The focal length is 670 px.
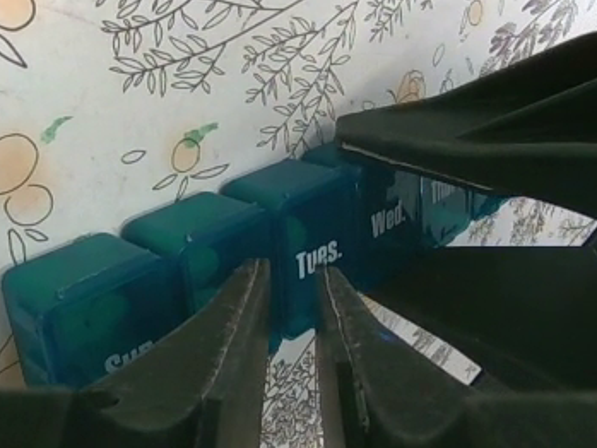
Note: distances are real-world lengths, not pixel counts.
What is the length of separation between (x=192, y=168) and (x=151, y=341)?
0.044 metres

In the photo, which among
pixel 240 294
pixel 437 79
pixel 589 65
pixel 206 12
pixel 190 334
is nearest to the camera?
pixel 190 334

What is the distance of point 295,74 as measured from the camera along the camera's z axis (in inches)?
7.02

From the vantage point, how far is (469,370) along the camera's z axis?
1.013ft

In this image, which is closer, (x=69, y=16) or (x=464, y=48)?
(x=69, y=16)

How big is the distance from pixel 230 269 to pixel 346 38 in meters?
0.080

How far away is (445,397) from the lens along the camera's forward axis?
7.7cm

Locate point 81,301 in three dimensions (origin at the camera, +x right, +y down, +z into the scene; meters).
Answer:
(-0.040, 0.014, 0.123)

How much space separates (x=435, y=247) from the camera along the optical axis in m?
0.208

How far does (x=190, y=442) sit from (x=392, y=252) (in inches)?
5.68

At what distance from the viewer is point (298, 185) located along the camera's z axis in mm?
162

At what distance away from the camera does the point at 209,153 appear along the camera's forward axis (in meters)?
0.164

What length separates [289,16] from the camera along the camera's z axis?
0.171 meters

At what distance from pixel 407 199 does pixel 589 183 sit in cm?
6.3

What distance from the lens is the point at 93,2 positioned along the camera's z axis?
13.2 centimetres

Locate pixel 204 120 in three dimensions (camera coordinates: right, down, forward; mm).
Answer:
(-22, -25, 160)

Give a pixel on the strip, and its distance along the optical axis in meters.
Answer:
(175,252), 0.138 meters

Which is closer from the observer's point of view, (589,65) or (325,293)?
(325,293)
